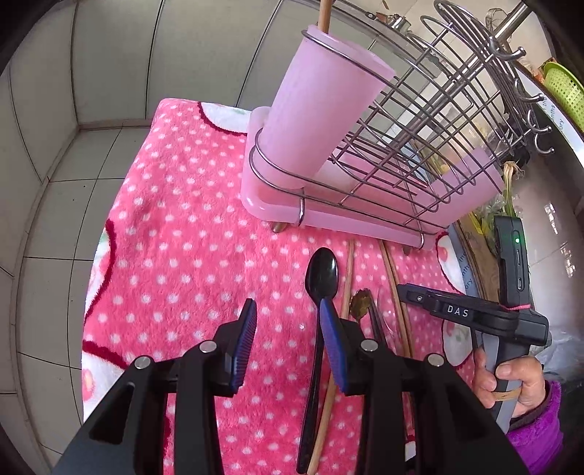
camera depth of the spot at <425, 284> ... 27.5 cm
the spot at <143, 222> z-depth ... 16.0 cm
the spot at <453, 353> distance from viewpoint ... 24.8 cm
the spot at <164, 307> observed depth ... 14.1 cm
